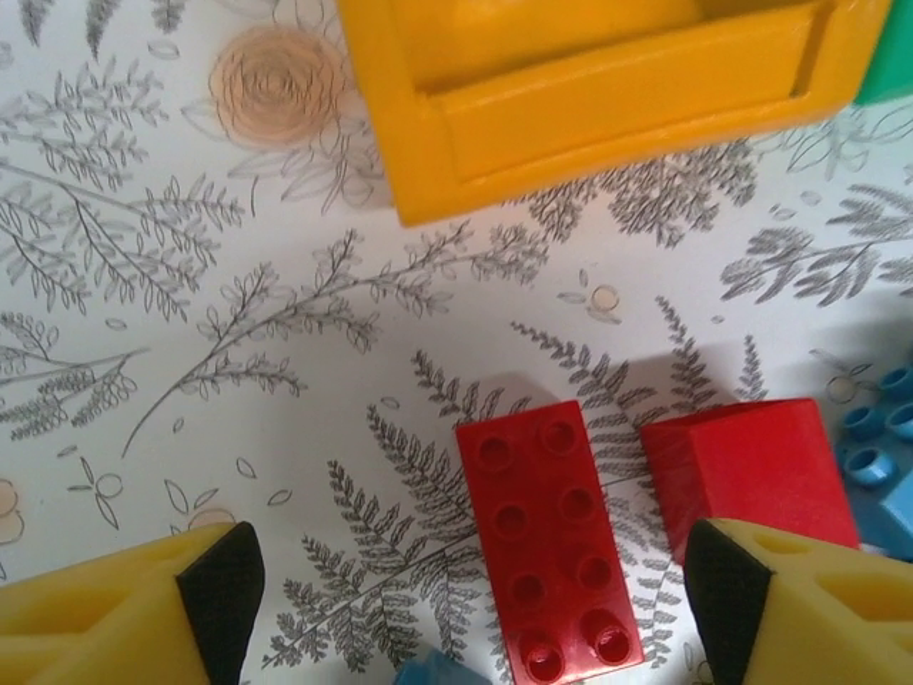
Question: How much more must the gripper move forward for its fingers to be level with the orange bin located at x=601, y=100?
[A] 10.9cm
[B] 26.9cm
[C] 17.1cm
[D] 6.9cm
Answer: D

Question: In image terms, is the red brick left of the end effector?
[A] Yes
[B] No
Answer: B

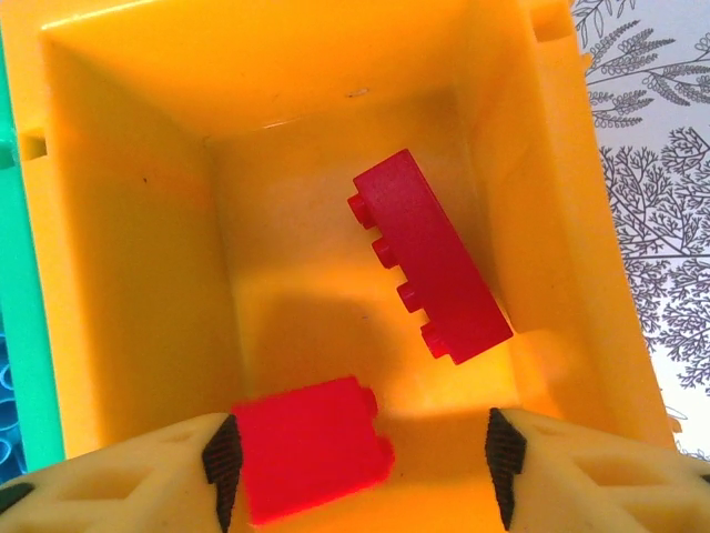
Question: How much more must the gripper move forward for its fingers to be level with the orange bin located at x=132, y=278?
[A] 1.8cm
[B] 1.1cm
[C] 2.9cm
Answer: C

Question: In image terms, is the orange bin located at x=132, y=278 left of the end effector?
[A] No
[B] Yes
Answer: B

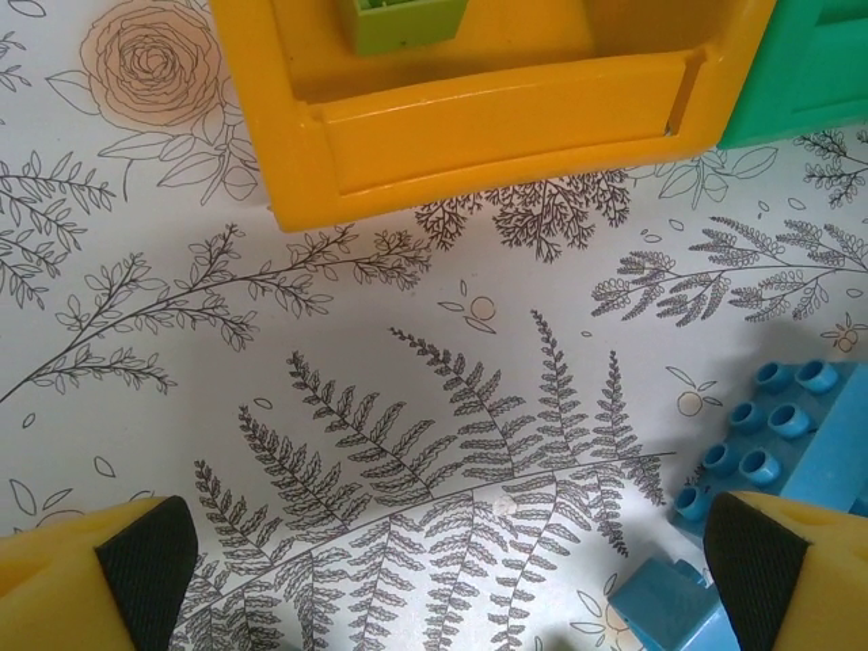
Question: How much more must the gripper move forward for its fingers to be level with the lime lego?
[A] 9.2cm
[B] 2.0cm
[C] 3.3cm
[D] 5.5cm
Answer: A

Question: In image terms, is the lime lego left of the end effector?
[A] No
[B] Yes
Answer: B

